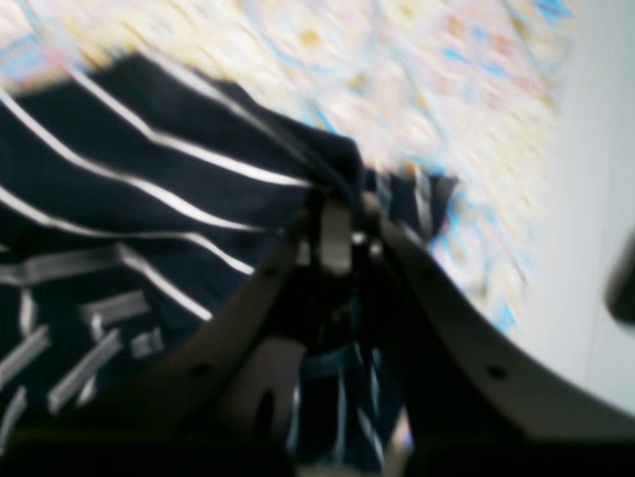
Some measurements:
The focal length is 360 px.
### Between the shirt located at (88, 218) and the tablecloth located at (385, 79), which is at greater depth? Use a full sentence.
Between the tablecloth located at (385, 79) and the shirt located at (88, 218), the one that lies farther from the camera is the tablecloth.

### Between the spot at (19, 415) and the spot at (249, 93), which is at greater depth? Use a full sentence.
Between the spot at (249, 93) and the spot at (19, 415), the one that lies farther from the camera is the spot at (249, 93).

### Between the spot at (359, 108) and the spot at (106, 74), which is at greater depth? Use a full sentence.
Between the spot at (106, 74) and the spot at (359, 108), the one that lies farther from the camera is the spot at (359, 108).

### Now find how far the shirt located at (88, 218) is from the tablecloth located at (385, 79). Use a full sentence.
Between the tablecloth located at (385, 79) and the shirt located at (88, 218), the distance is 0.194 metres.

### Find the depth of the spot at (133, 335). Use a full sentence.
In this image, the depth of the spot at (133, 335) is roughly 0.185 metres.

